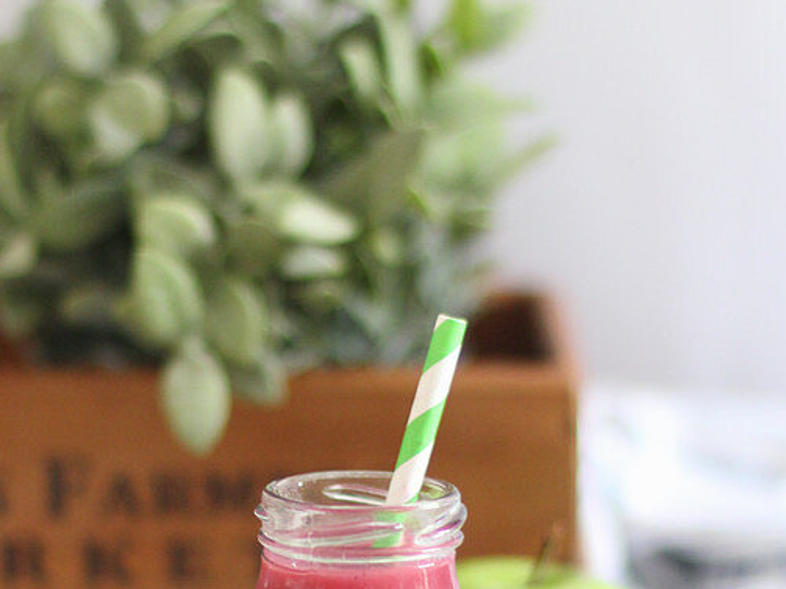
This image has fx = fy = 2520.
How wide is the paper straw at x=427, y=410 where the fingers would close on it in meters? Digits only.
0.006
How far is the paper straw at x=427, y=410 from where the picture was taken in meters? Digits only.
0.567
